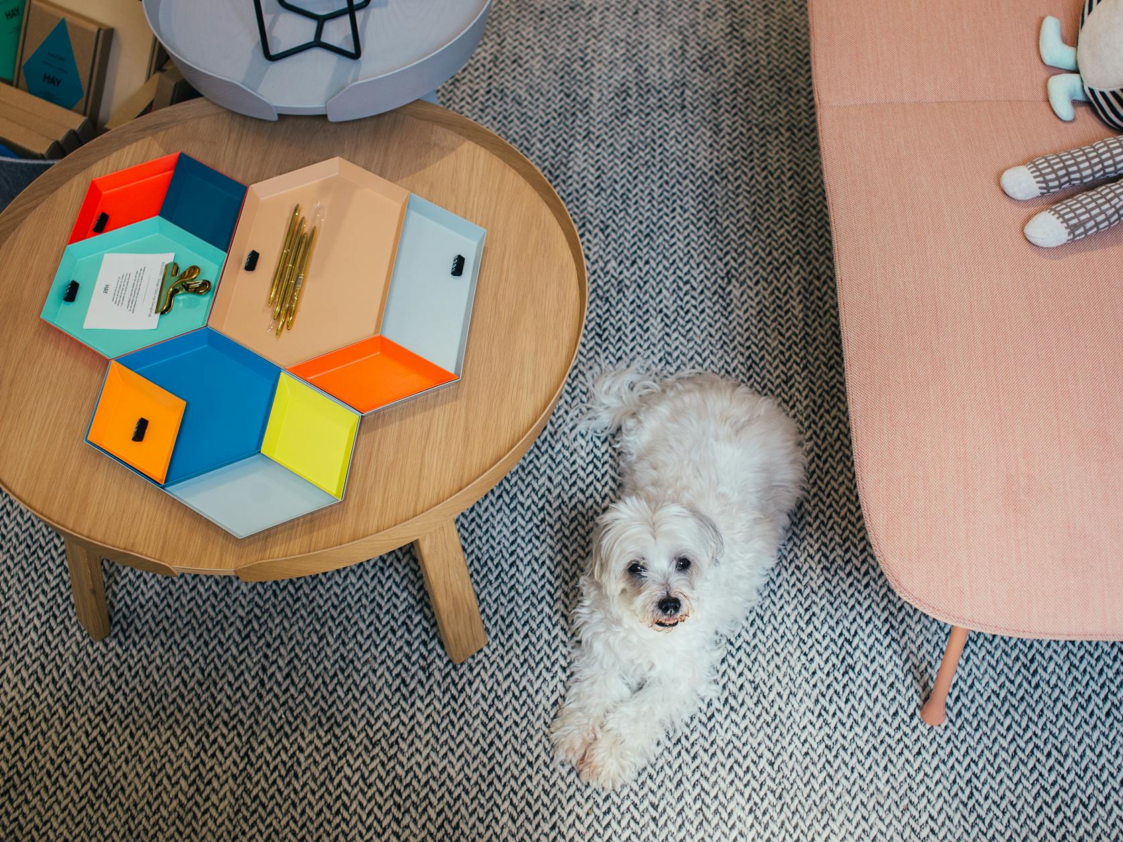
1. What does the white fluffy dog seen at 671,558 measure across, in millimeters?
203mm
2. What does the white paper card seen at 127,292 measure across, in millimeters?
86mm
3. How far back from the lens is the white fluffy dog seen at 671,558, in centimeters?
133.2cm
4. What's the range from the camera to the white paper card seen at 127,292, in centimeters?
128.6cm
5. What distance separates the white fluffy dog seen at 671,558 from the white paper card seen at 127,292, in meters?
0.670m
